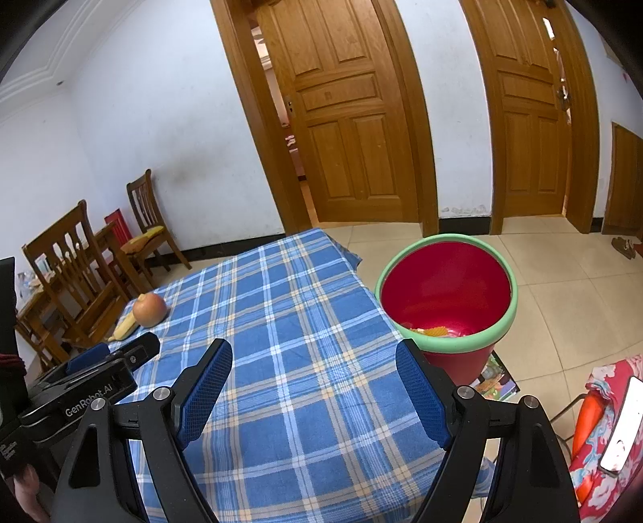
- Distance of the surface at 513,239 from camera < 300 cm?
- Yes.
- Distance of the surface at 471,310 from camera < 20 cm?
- No.
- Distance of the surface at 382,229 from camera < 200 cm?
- Yes.
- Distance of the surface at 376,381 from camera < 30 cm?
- Yes.
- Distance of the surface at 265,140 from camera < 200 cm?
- Yes.
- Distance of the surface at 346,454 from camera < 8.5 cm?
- No.
